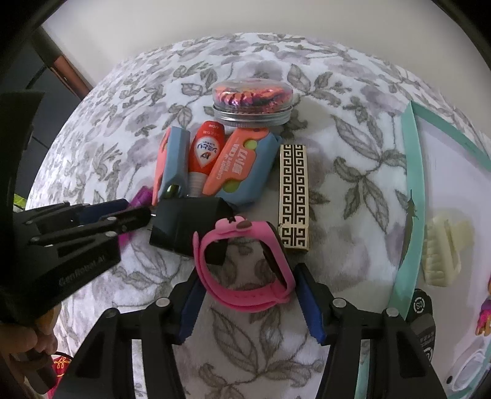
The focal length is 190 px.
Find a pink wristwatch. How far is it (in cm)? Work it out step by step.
Pixel: (251, 301)
Edges: (200, 279), (284, 250)
Apparent span = sqrt((284 - 200)**2 + (279 - 250)**2) = 89 px
Actual span ~ 4.8 cm
Distance = focal length * actual span / apparent span = 190 * 4.8 / 89 = 10.2 cm
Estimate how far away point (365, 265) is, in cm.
11.1
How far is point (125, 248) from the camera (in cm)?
15.1
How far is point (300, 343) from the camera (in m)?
0.10
